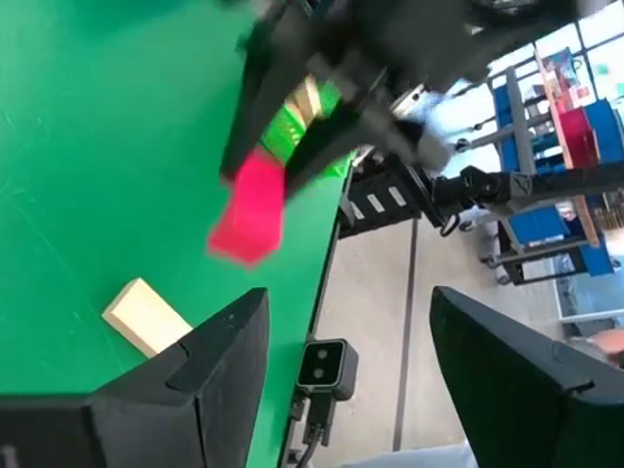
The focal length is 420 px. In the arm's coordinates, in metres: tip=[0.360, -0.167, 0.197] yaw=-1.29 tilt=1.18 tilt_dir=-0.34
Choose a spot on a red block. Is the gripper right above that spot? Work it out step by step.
Red block: at (247, 213)
Spot straight below the gripper: (18, 382)
Offset right in the picture ~ 0.038 m
Offset up in the picture ~ 0.077 m
Picture right, in the arm's axes = (cos(yaw), sin(yaw)) = (cos(-1.29), sin(-1.29)) = (0.277, -0.961)
Picture up, in the arm's axes = (-sin(yaw), cos(yaw)) = (0.961, 0.277)
Move = offset right * picture right + offset up * picture up = 0.038 * (0.277, -0.961) + 0.077 * (0.961, 0.277) = (0.085, -0.015) m
New position = tip + move = (0.360, -0.167) + (0.085, -0.015) = (0.445, -0.182) m
Distance to move = sqrt(0.085**2 + (-0.015)**2) = 0.086 m
Lined up (within 0.02 m)? 0.086 >= 0.02, so no
